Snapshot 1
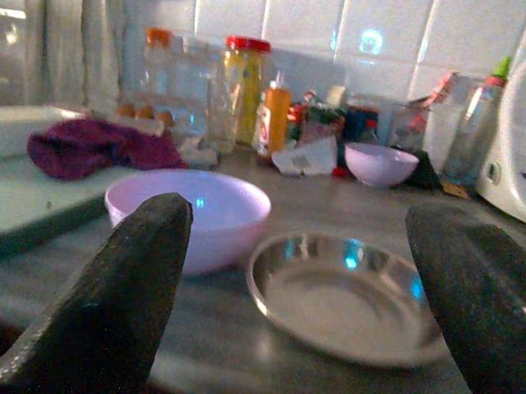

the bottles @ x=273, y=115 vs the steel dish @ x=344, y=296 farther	bottles
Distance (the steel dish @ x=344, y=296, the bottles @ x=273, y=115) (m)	0.434
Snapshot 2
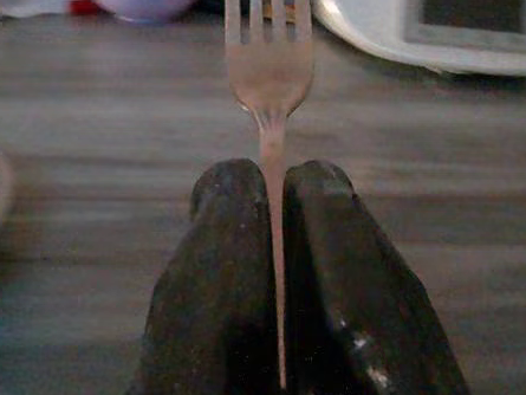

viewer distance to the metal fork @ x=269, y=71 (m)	0.122
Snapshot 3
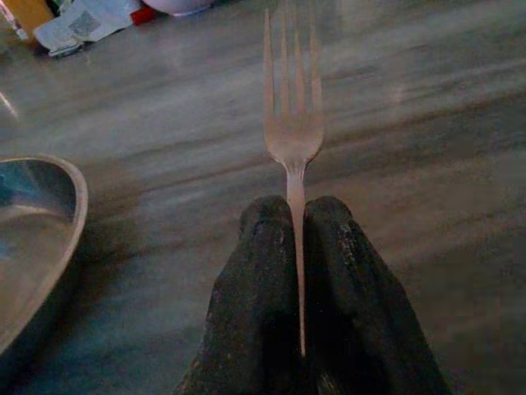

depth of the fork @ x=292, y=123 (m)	0.136
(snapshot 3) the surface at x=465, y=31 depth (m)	0.227
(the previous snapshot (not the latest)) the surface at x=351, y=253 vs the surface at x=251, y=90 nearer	surface at x=351, y=253
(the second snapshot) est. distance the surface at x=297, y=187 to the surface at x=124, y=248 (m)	0.119
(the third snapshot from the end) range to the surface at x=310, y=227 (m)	0.420
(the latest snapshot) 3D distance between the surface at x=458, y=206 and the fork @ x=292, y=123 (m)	0.071
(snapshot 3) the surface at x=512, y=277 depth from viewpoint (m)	0.102
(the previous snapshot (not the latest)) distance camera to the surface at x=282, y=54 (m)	0.123
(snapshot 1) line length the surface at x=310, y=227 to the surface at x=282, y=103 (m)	0.303
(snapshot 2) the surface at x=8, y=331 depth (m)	0.144
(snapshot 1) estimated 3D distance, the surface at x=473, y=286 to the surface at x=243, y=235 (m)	0.205
